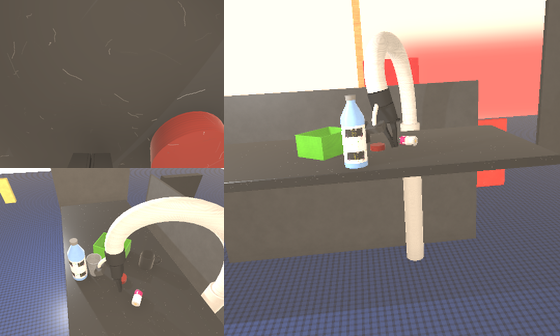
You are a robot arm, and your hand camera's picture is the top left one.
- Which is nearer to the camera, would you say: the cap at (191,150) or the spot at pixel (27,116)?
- The cap at (191,150)
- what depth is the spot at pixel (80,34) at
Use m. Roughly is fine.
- Approx. 0.08 meters
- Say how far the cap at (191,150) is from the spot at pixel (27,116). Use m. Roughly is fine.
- Approx. 0.11 meters
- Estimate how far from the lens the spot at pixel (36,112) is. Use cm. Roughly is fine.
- Approx. 11 centimeters
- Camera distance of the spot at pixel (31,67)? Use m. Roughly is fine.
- Approx. 0.09 meters
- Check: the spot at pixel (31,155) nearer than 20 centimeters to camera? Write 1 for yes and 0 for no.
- 1
